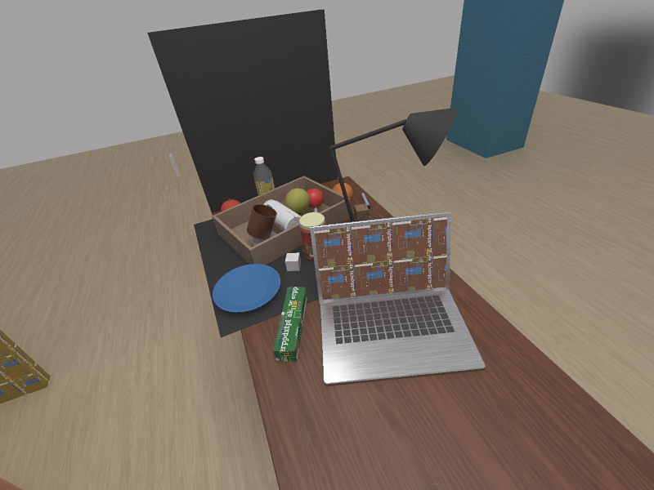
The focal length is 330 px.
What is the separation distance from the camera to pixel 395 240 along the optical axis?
79.0cm

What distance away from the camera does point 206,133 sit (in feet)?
4.13

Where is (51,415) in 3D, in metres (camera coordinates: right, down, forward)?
(-1.286, 0.795, 1.559)

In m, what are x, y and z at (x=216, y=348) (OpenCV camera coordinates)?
(-0.587, 0.548, 1.773)

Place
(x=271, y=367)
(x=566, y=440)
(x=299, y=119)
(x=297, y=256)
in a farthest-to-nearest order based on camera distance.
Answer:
1. (x=299, y=119)
2. (x=297, y=256)
3. (x=271, y=367)
4. (x=566, y=440)

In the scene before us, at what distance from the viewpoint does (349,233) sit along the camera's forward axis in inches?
30.75

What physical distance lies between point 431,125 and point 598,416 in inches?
25.38

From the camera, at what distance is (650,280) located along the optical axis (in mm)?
1865

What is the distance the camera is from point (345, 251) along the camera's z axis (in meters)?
0.80

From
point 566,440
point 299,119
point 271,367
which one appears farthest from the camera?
point 299,119

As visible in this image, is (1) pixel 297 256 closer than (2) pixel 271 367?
No

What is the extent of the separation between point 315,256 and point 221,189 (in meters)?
0.78

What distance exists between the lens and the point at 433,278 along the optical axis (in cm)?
82.4

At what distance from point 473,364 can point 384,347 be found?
179 mm

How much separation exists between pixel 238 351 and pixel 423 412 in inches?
51.88

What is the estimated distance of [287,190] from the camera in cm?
124.6

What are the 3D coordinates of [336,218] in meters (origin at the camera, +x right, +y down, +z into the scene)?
(0.031, -0.088, 1.109)

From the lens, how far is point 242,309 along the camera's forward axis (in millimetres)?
843

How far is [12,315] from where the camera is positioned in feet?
6.94

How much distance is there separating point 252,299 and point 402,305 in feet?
1.27

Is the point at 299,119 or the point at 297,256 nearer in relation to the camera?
the point at 297,256

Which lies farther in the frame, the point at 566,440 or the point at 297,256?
the point at 297,256

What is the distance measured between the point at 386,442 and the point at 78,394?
172.5 centimetres
